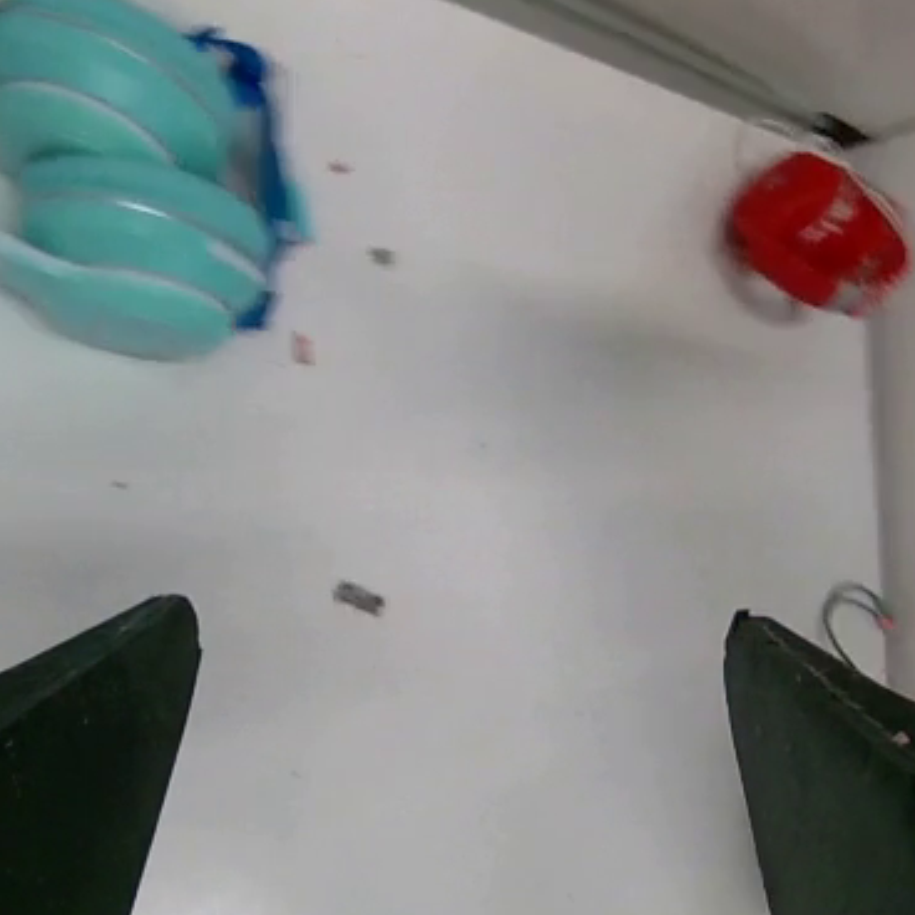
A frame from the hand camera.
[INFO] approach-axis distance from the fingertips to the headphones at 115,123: 0.222 metres
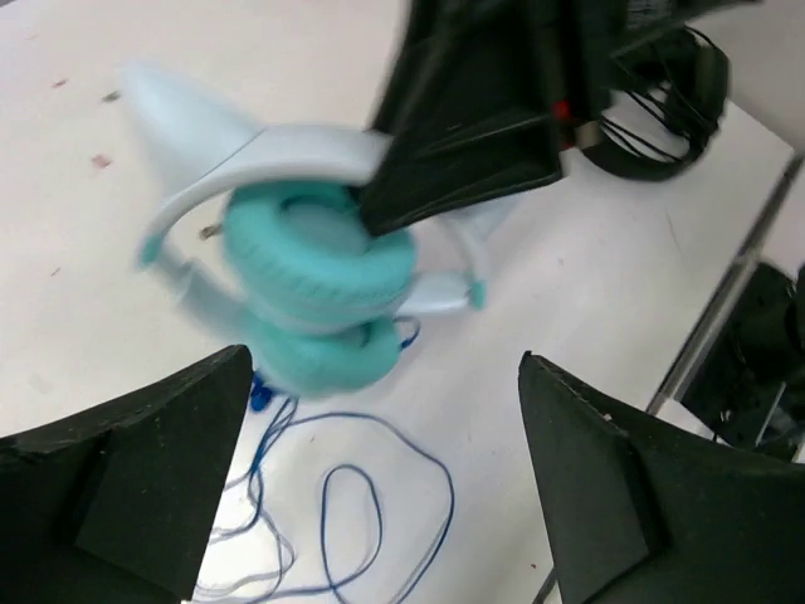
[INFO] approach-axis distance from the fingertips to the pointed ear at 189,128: 0.082 metres
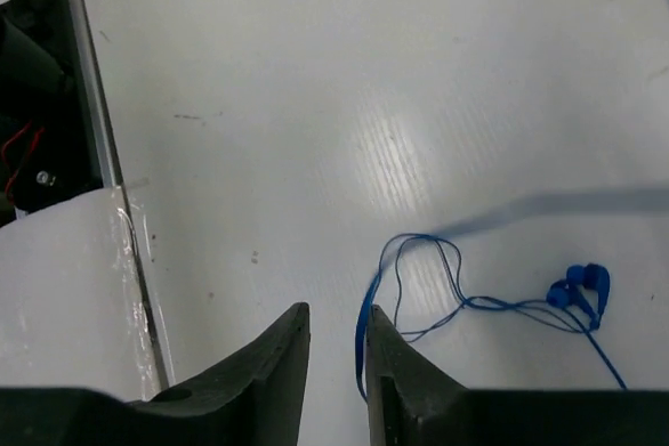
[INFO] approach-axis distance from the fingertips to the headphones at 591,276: 0.082 metres
